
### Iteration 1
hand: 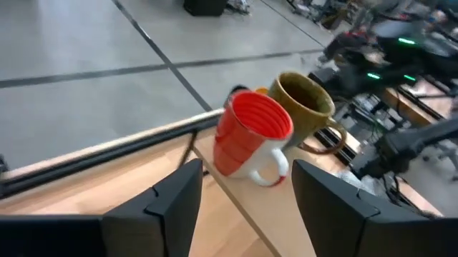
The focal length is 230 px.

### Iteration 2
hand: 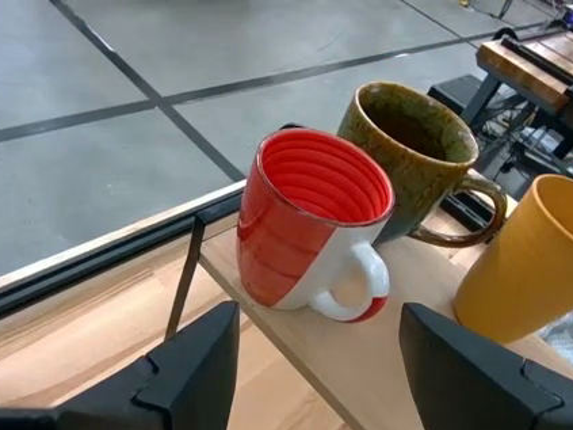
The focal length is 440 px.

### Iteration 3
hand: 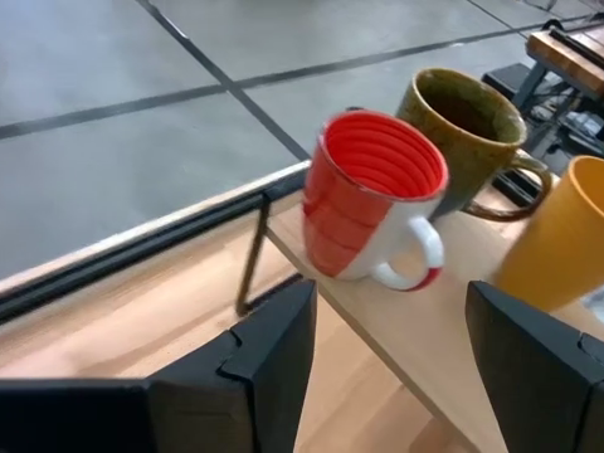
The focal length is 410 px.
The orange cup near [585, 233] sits 275 millimetres from the camera.
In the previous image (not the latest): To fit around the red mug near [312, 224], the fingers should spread 87 millimetres.
